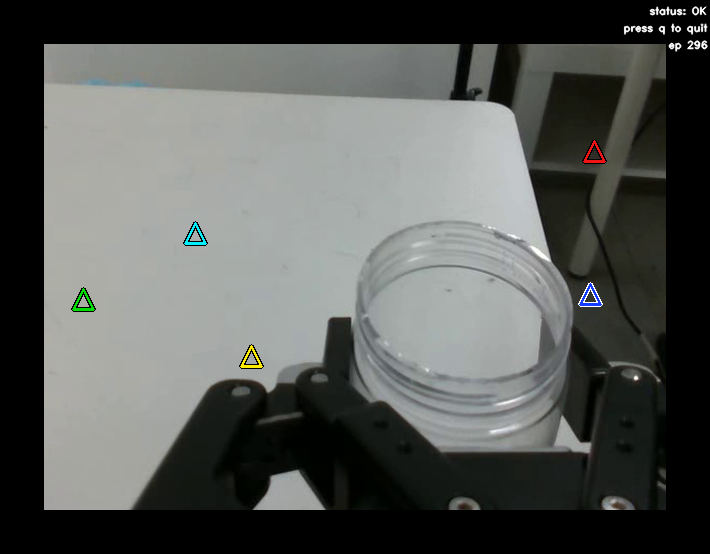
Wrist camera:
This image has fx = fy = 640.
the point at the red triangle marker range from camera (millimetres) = 1266
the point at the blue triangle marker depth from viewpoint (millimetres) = 1268
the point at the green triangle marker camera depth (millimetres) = 497
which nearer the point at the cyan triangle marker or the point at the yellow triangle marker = point at the yellow triangle marker
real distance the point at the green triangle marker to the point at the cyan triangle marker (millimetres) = 109
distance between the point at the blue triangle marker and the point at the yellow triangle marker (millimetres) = 967
